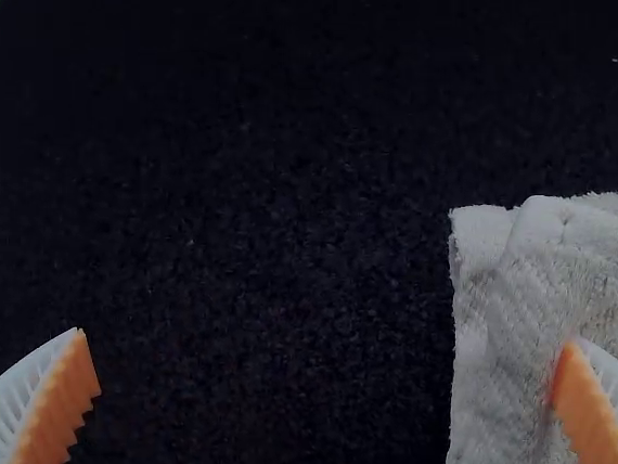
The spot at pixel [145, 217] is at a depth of 20.6 centimetres.
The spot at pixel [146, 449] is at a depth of 16.8 centimetres.
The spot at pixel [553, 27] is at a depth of 20.8 centimetres.
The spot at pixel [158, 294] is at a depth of 19.1 centimetres.
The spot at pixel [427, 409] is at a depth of 15.8 centimetres.
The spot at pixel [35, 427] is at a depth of 9.2 centimetres.
